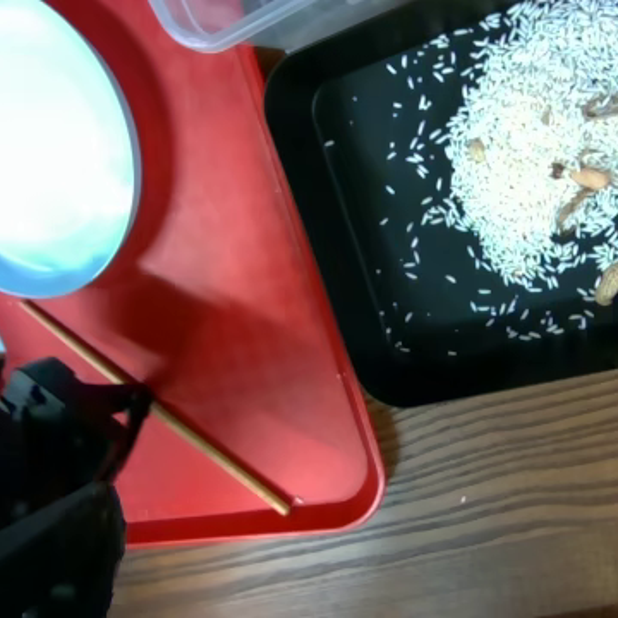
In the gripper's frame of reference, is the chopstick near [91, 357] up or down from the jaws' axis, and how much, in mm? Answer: Down 123 mm
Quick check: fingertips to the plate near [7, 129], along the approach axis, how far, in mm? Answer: 288 mm
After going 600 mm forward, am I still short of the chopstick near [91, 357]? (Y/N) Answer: N
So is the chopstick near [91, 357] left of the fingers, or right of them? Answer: Left
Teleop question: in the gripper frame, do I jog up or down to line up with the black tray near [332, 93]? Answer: Up
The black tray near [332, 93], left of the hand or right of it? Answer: Left
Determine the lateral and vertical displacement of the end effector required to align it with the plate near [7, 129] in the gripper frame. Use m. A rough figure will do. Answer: Left 0.24 m, up 0.03 m
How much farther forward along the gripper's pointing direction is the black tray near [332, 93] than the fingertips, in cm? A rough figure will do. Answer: 24 cm
